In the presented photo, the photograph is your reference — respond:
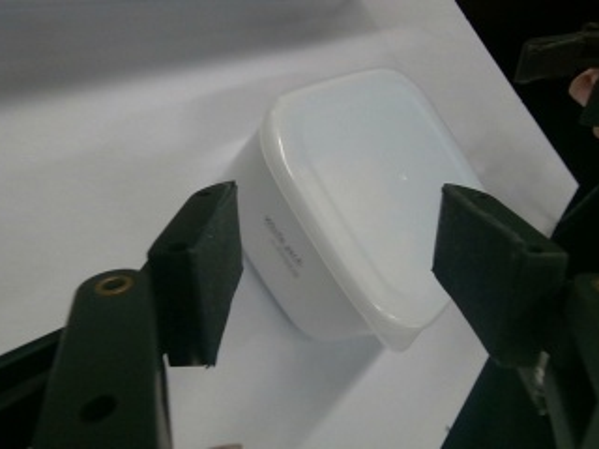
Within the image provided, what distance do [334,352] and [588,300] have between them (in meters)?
0.154

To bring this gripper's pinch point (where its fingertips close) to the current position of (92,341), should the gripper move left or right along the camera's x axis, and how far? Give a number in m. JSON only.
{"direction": "left", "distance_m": 0.038}

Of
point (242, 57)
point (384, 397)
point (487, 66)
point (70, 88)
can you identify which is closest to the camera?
point (70, 88)

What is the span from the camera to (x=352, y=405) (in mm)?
203

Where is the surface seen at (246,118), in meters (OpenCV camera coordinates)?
(-0.030, -0.060, 0.233)

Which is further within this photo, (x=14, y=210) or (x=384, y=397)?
(x=384, y=397)

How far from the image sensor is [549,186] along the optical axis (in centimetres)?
44.6

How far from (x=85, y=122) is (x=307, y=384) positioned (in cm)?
15.6

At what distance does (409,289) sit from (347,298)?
2.5cm

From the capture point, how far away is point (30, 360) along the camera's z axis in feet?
0.223

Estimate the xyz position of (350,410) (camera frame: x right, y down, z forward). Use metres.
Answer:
(0.026, 0.093, 0.201)

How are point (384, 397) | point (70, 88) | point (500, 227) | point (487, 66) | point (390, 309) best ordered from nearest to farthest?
point (500, 227)
point (390, 309)
point (70, 88)
point (384, 397)
point (487, 66)

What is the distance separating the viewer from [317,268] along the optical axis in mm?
162

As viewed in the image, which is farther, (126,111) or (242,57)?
(242,57)

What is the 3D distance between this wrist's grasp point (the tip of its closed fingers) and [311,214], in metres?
0.041

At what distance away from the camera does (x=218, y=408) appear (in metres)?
0.167

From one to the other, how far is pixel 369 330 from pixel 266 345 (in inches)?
2.12

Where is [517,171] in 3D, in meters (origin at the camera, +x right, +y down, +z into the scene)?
(0.228, -0.056, 0.415)

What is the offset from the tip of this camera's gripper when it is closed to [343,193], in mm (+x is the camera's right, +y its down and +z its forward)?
(9, -8, 51)

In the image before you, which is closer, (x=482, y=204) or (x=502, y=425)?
(x=482, y=204)

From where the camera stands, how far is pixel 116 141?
185mm

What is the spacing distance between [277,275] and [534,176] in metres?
0.372

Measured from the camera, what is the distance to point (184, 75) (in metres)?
0.219

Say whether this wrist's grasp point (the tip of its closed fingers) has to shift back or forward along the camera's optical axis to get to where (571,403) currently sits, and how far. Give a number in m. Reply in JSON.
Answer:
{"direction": "back", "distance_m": 0.041}

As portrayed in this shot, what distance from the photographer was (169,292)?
77 mm

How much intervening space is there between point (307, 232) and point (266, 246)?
3.3 cm

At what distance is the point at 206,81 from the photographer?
22.7 centimetres
